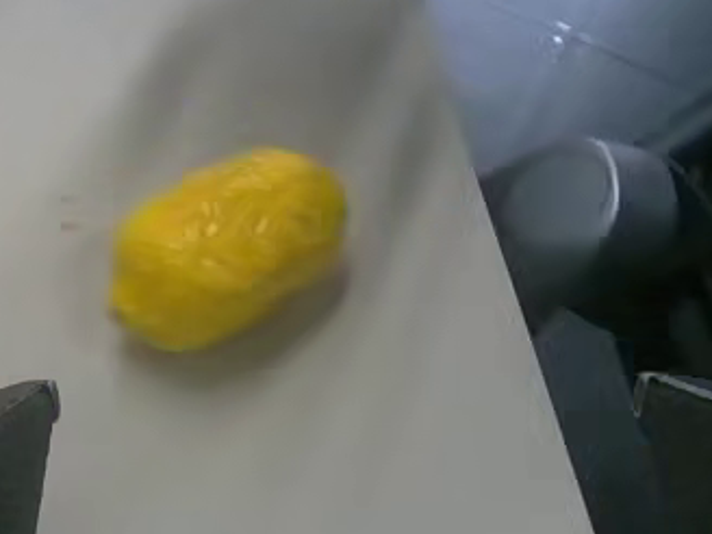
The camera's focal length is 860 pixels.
Operator: Say which is nearer to the lens: point (x=296, y=522) or point (x=639, y=159).
Robot: Point (x=296, y=522)
Operator: From the camera's point of view, is point (x=157, y=137) more than 0.5 m away? Return a boolean.
Robot: False
Operator: Looking at this photo, what's the depth of point (x=103, y=276)?
Robot: 0.250 m
Operator: What is the depth value of point (x=493, y=389)?
Robot: 0.253 m
